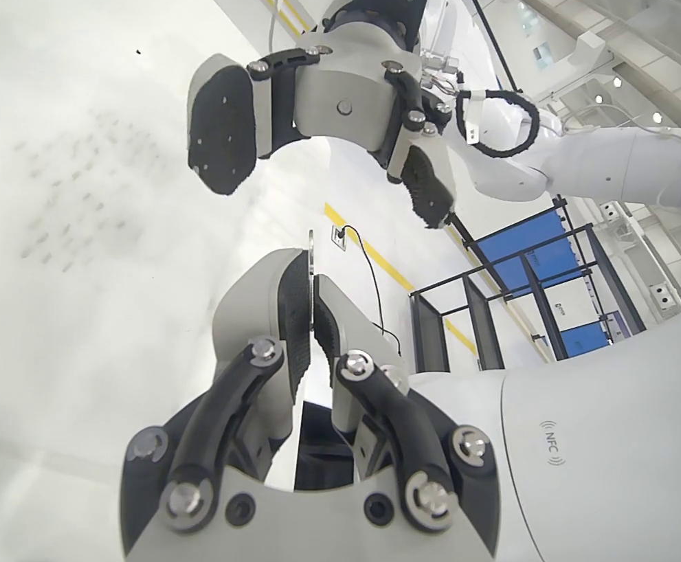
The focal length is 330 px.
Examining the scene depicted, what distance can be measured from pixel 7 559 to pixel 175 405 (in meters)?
0.106

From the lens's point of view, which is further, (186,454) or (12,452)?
(12,452)

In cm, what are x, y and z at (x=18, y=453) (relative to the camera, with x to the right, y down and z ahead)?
(-15.5, 8.4, 13.8)

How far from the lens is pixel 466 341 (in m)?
3.142

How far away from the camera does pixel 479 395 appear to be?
37.4 centimetres

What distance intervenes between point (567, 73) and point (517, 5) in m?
1.363

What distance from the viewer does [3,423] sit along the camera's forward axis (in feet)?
0.450

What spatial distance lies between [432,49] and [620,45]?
6563 millimetres

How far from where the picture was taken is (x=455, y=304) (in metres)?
3.013

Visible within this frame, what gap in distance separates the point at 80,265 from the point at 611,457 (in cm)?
42.5

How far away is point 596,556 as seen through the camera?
0.267 meters

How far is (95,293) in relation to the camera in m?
0.191

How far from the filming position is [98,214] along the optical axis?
20.8 centimetres

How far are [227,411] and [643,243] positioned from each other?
5203 mm

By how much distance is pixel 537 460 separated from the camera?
11.93 inches

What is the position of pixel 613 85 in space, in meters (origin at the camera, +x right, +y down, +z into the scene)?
(4.063, -2.902, 4.819)

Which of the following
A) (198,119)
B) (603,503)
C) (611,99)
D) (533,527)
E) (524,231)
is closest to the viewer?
(198,119)

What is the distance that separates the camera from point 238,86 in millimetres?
137

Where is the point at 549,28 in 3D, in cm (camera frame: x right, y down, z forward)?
(317.8, -382.7, 489.2)

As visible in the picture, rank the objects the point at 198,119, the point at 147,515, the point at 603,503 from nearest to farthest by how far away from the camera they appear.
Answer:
the point at 147,515 → the point at 198,119 → the point at 603,503

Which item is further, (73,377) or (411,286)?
(411,286)

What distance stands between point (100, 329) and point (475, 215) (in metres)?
4.626

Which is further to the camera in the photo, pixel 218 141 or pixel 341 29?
pixel 341 29
